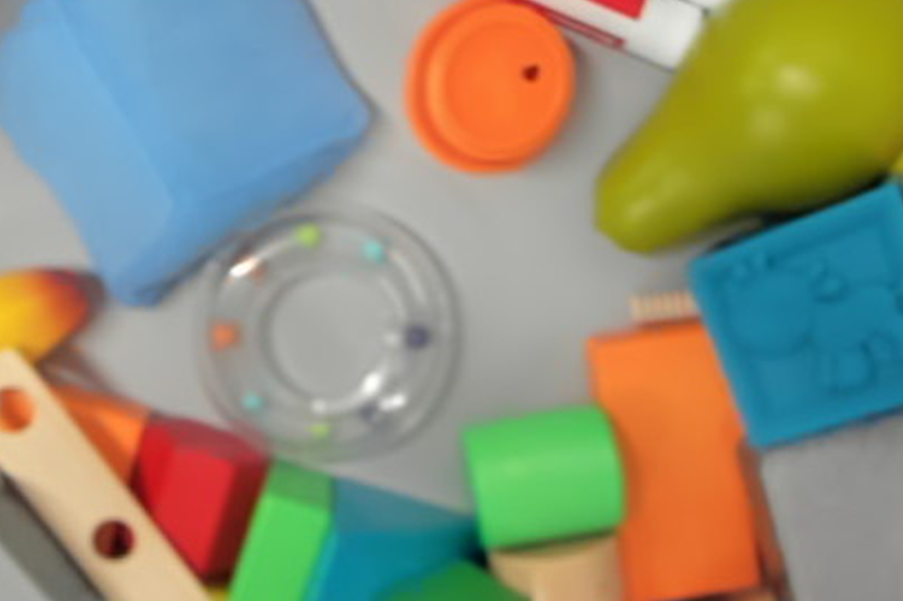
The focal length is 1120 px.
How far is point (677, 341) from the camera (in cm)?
35.2
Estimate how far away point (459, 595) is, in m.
0.358
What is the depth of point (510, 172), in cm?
35.6
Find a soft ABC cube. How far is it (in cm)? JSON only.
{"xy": [821, 310], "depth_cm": 29.6}
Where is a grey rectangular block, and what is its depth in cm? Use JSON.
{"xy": [877, 566], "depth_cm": 31.5}
